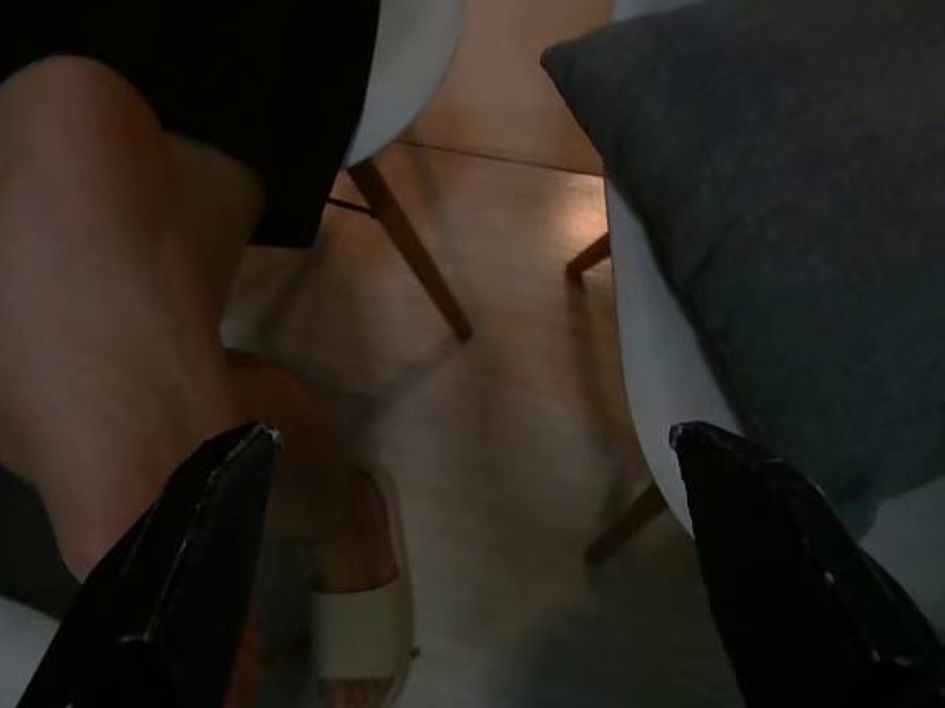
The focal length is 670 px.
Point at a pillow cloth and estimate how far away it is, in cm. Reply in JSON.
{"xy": [766, 121], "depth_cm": 30.4}
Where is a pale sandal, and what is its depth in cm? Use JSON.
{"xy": [363, 632], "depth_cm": 69.8}
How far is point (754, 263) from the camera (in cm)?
28.8
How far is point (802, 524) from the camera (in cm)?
7.7
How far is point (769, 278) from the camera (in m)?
0.283
